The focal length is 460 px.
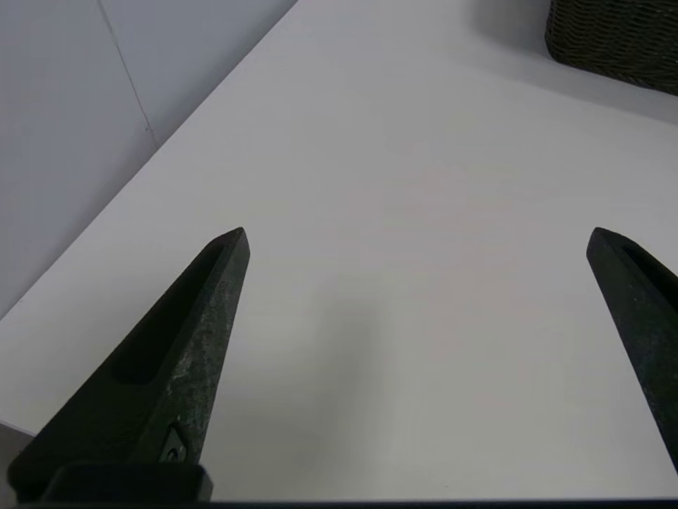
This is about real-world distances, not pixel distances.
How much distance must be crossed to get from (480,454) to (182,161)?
0.27m

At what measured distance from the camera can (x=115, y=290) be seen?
273mm

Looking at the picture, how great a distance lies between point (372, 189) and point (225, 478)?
197 mm

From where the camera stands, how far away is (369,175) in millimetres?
326

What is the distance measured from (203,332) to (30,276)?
10.05 inches

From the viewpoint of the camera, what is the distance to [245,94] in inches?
14.76

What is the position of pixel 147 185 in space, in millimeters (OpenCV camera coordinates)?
(-129, -47, 319)

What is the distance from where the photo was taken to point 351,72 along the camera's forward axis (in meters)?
0.40

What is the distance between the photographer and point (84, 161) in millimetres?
303

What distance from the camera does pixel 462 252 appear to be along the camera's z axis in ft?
0.95

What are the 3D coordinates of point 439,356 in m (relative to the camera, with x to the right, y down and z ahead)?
(0.057, 0.057, 0.251)

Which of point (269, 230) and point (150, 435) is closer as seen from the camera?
point (150, 435)

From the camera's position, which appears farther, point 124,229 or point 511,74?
point 511,74

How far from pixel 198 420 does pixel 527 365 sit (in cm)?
21.1

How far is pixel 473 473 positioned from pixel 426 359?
61mm

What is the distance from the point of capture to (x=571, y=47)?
0.40 metres

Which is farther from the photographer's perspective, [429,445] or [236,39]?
[236,39]

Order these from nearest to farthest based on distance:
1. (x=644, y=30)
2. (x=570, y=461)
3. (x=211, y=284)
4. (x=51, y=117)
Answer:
1. (x=211, y=284)
2. (x=570, y=461)
3. (x=51, y=117)
4. (x=644, y=30)

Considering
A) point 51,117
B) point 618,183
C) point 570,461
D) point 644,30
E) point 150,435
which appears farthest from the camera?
point 644,30

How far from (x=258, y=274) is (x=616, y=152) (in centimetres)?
29.2

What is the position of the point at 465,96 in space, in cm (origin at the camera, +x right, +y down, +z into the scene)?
(10.9, -13.5, 38.1)

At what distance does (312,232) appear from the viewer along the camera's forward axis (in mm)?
298

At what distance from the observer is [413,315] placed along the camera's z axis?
265 millimetres
